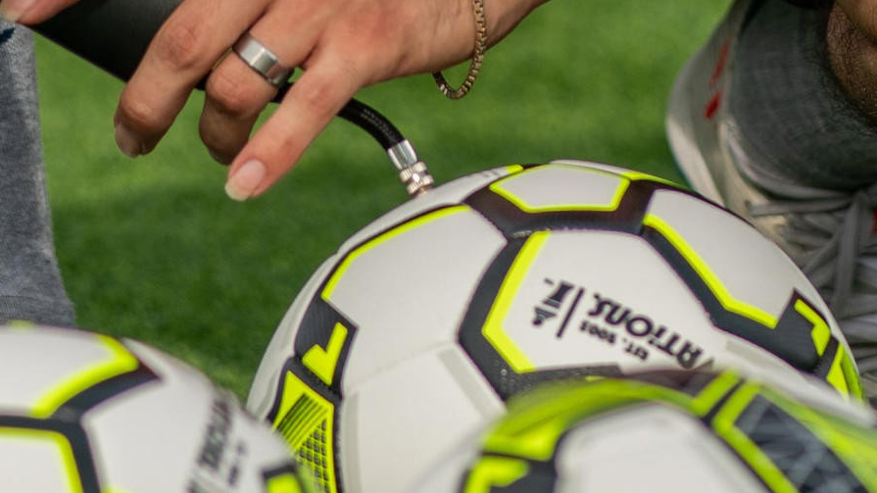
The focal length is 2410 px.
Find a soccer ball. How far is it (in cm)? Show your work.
Location: (518, 317)
Endpoints: (253, 386), (785, 256)
Size in pixels = √((785 − 253)² + (386 − 256)²) = 548 px
Physical size ≈ 19.0 cm
Distance = focal length × physical size ÷ size in pixels = 2410 × 19.0 ÷ 548 = 83.6 cm
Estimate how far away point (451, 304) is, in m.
0.83
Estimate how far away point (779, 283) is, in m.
0.85
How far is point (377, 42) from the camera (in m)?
0.82
